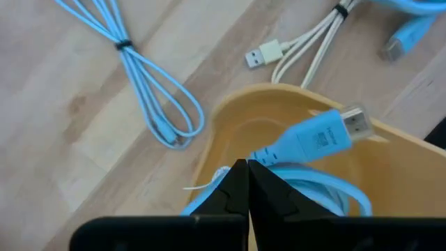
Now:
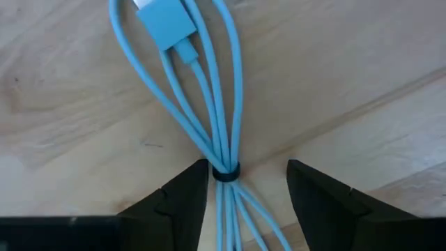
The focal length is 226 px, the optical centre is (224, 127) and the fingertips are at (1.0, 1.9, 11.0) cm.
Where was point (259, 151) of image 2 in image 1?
[142, 33]
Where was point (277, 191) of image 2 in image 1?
[165, 57]
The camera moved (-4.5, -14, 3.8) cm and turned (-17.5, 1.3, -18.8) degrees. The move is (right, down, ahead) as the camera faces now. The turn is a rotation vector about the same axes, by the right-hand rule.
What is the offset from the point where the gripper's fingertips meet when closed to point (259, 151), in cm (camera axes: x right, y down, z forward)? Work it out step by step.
Same point in image 1: (142, 33)
Lens distortion: small
Corrected for the turn = (142, 33) rotated by (17.5, -1.3, 18.8) degrees = (173, -94)
Shift in y = -94 − 151 = -245 px
Pixels from centre = -94 − 127 = -221 px
Depth = (focal length × move down − pixels from centre × move ahead) ÷ shift = (226 × (-14) − (-221) × 3.8) ÷ (-245) = (-3164 − (-839.8)) ÷ (-245) = -2324.2 ÷ (-245) = 9.5 cm
Right of the camera = (x − centre x) × depth ÷ focal length = (259 − 224) × 9.5 ÷ 226 = 1.5 cm
Down from the camera = (y − centre y) × depth ÷ focal length = (151 − 127) × 9.5 ÷ 226 = 1.0 cm
From the fingertips = (right, down, depth) − fingertips = (1.5, 1.0, 9.5) − (1.0, 1.9, 11.0) = (0.5, -0.9, -1.5) cm
Between the fingers? maybe
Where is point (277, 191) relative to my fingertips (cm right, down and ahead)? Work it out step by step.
Same point in image 1: (165, 57)
Lens distortion: small
Corrected for the turn = (165, 57) rotated by (17.5, -1.3, 18.8) degrees = (192, -50)
Shift in y = -50 − 191 = -241 px
Pixels from centre = -50 − 127 = -177 px
Depth = (focal length × move down − pixels from centre × move ahead) ÷ shift = (226 × (-14) − (-177) × 3.8) ÷ (-241) = (-3164 − (-672.6)) ÷ (-241) = -2491.4 ÷ (-241) = 10.3 cm
Right of the camera = (x − centre x) × depth ÷ focal length = (277 − 224) × 10.3 ÷ 226 = 2.4 cm
Down from the camera = (y − centre y) × depth ÷ focal length = (191 − 127) × 10.3 ÷ 226 = 2.9 cm
From the fingertips = (right, down, depth) − fingertips = (2.4, 2.9, 10.3) − (1.0, 1.9, 11.0) = (1.4, 1.0, -0.7) cm
Between the fingers? yes
